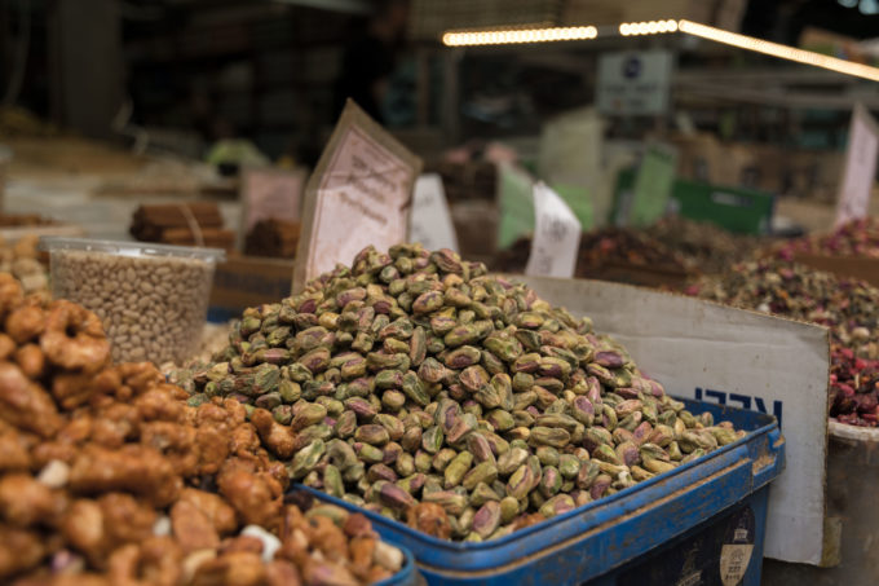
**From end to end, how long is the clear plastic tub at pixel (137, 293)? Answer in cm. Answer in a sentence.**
The real-world length of the clear plastic tub at pixel (137, 293) comes to approximately 13 centimeters.

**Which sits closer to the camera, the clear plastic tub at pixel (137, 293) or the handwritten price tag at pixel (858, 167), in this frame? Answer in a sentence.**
In the depth comparison of the clear plastic tub at pixel (137, 293) and the handwritten price tag at pixel (858, 167), the closer one is the clear plastic tub.

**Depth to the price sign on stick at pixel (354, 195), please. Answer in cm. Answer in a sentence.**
The price sign on stick at pixel (354, 195) appears at a camera distance of 93 centimeters.

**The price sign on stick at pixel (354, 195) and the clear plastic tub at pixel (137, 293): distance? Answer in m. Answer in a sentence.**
The direct distance between the price sign on stick at pixel (354, 195) and the clear plastic tub at pixel (137, 293) works out to 0.18 meters.

